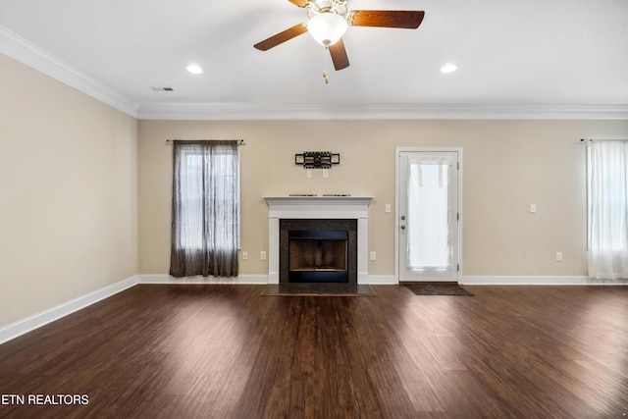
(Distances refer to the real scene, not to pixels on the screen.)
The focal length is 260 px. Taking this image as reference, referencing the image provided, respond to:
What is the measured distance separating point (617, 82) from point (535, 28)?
6.73 ft

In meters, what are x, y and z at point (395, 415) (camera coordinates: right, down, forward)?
(0.46, 1.15, 1.47)

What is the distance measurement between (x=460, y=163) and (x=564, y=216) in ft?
5.75

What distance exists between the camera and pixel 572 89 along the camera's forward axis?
335 centimetres

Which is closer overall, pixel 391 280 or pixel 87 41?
pixel 87 41

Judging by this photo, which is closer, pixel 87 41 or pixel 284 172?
pixel 87 41

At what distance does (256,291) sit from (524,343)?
9.68 ft

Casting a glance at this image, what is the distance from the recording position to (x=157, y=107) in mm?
3906

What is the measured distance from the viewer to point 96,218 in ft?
10.7

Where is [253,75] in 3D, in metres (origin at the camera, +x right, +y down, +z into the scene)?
(-0.69, -1.54, 2.99)

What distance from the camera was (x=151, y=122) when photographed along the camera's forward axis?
4008 mm

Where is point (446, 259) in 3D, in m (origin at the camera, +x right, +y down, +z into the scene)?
(2.02, 0.76, 3.98)

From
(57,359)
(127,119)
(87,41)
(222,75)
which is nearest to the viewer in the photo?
(57,359)

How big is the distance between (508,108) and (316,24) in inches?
145

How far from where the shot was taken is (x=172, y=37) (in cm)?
233

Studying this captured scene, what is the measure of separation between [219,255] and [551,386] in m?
3.74

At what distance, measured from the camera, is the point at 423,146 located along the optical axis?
13.1 feet

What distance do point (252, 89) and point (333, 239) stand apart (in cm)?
236

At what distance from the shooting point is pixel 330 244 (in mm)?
4125

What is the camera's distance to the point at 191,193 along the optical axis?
13.0 ft

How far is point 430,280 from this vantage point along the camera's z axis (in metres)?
3.97

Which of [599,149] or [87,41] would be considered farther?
[599,149]

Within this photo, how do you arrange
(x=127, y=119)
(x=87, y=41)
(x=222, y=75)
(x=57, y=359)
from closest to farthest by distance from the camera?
1. (x=57, y=359)
2. (x=87, y=41)
3. (x=222, y=75)
4. (x=127, y=119)
